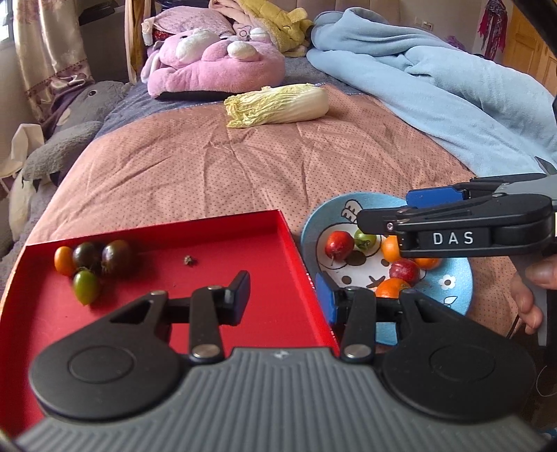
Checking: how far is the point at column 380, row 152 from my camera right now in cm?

42 centimeters.

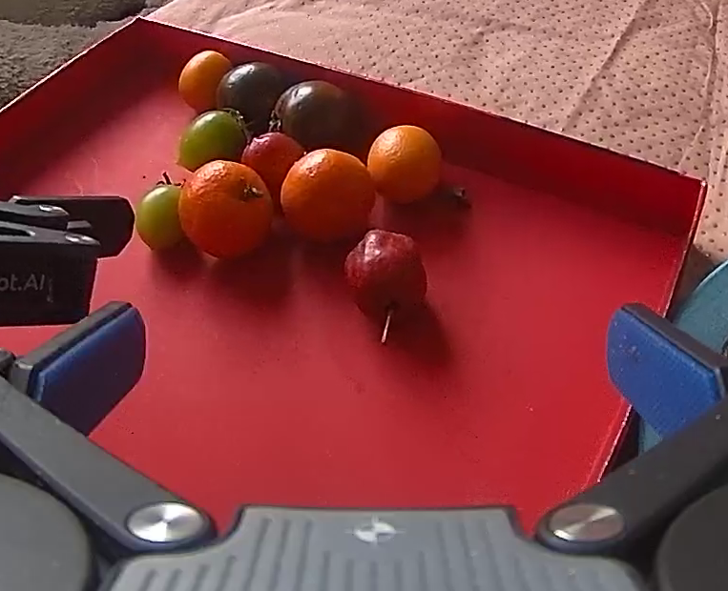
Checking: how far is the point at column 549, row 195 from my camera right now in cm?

31 centimeters.

